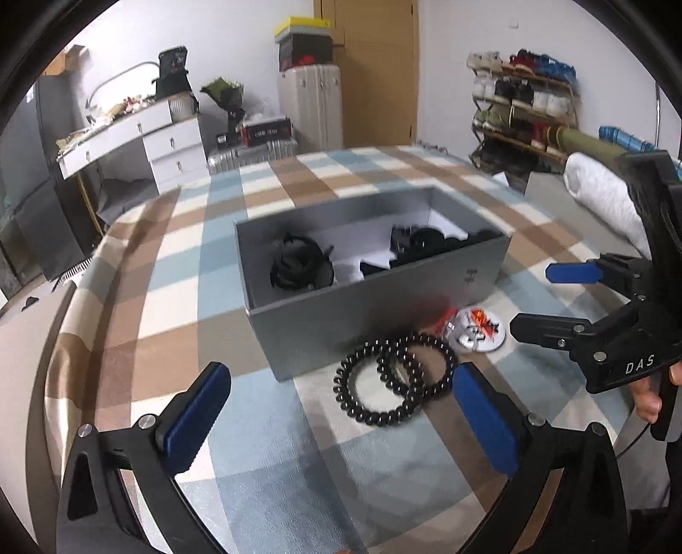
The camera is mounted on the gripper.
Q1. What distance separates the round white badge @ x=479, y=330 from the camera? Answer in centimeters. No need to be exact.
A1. 17

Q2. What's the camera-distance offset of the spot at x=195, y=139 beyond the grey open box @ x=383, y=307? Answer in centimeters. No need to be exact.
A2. 95

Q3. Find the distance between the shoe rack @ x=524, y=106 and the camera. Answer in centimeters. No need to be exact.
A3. 83

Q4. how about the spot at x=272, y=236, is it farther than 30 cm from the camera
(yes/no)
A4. no

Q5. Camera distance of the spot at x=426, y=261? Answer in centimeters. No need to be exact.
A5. 14

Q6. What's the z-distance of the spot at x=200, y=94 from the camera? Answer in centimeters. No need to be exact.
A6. 117

